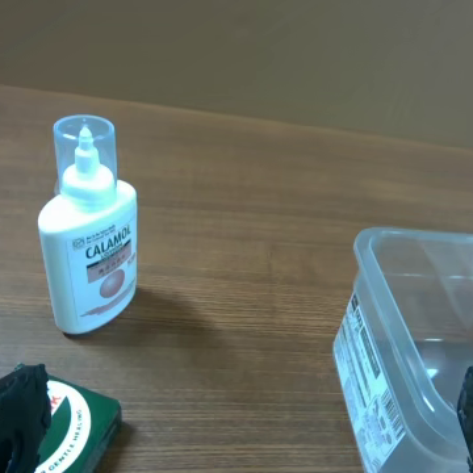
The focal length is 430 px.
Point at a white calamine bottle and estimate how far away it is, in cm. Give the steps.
Location: (88, 217)
Endpoints: (40, 228), (135, 228)
Apparent size = 135 - 40 = 95 px
Actual size: about 5.5 cm
Distance = focal length * actual size / apparent size = 430 * 5.5 / 95 = 24.9 cm
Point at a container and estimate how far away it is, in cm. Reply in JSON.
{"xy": [442, 281], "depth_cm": 28.7}
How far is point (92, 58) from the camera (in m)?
0.537
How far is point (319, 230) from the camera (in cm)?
41.5
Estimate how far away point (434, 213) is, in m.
0.474
